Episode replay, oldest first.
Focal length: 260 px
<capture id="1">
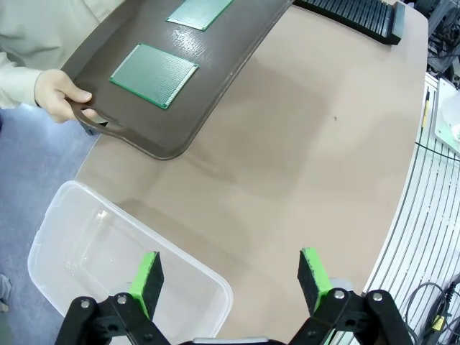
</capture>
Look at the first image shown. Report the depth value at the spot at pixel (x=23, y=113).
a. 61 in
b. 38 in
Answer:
a. 61 in
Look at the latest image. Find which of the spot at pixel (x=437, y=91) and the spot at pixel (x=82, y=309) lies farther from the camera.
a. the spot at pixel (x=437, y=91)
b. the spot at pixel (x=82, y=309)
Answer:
a. the spot at pixel (x=437, y=91)
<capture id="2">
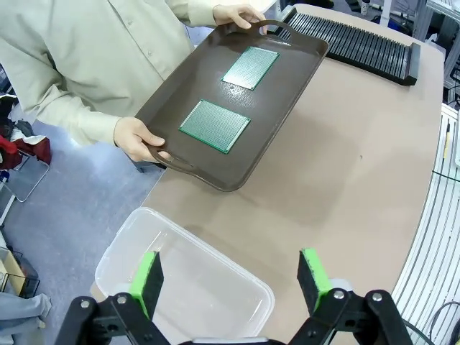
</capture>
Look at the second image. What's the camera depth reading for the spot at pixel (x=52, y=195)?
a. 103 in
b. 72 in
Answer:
b. 72 in
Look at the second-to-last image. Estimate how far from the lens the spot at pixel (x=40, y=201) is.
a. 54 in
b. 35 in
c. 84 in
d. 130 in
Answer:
a. 54 in
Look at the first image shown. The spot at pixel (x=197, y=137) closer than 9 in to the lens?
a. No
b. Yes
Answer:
a. No
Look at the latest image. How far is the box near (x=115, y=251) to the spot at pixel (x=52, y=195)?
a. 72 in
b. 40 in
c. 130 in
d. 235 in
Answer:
a. 72 in
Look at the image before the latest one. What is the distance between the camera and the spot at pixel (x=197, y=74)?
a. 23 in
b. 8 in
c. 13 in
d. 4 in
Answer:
c. 13 in
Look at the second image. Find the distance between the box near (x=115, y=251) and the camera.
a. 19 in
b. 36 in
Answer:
a. 19 in
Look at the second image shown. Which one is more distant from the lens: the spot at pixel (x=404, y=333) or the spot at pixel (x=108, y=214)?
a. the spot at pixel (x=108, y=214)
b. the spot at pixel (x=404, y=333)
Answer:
a. the spot at pixel (x=108, y=214)
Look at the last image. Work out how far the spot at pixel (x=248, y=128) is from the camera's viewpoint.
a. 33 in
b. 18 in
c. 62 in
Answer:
b. 18 in
